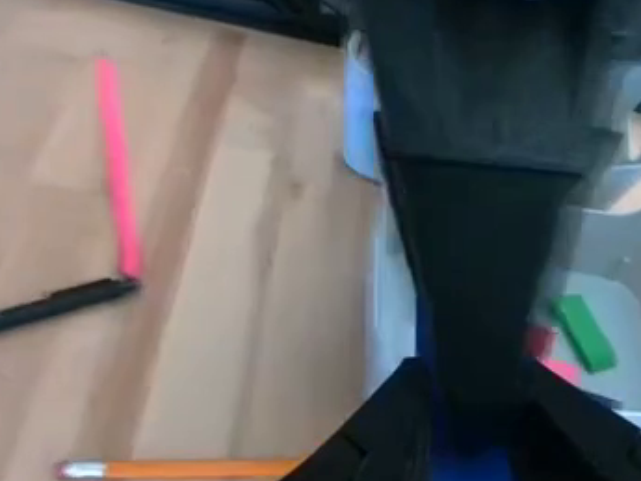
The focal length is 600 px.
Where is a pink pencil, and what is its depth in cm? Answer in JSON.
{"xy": [108, 73], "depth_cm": 38.9}
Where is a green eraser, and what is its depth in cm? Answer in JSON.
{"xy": [586, 338], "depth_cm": 35.1}
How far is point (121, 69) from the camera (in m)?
0.395
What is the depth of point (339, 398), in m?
0.302
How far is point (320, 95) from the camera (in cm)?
42.8
